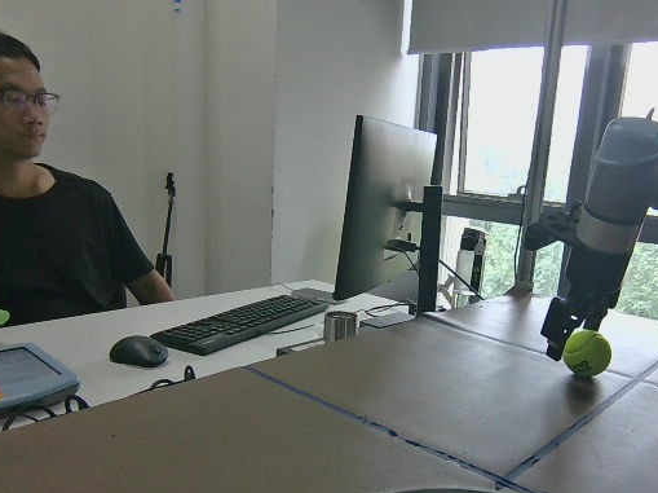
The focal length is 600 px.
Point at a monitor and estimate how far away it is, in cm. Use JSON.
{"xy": [391, 162], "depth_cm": 113.5}
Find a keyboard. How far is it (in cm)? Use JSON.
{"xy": [233, 326], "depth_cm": 125.7}
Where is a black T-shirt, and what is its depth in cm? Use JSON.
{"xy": [61, 251], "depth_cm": 135.8}
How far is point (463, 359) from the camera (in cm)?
90.6
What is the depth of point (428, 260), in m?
1.256
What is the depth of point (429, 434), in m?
0.655
